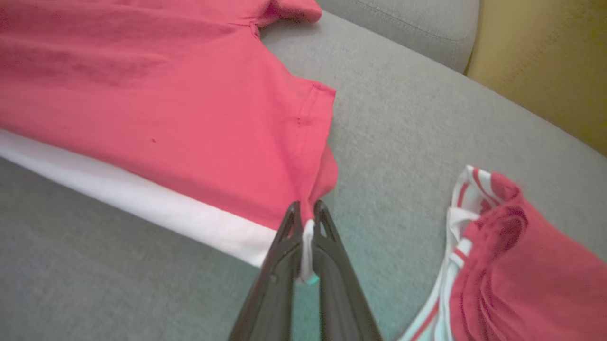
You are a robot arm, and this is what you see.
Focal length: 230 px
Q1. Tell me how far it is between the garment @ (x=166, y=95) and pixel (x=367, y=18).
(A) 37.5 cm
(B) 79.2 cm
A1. A

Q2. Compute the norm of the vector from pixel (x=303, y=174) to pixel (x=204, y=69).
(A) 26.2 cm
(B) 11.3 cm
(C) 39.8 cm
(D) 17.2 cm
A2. B

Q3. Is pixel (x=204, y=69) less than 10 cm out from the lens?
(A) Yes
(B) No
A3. B

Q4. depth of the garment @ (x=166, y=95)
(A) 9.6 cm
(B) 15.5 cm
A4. B

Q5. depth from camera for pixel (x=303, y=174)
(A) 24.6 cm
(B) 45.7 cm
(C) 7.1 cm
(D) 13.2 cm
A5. D

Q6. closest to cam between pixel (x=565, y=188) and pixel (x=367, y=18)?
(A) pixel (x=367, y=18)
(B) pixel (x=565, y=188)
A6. B

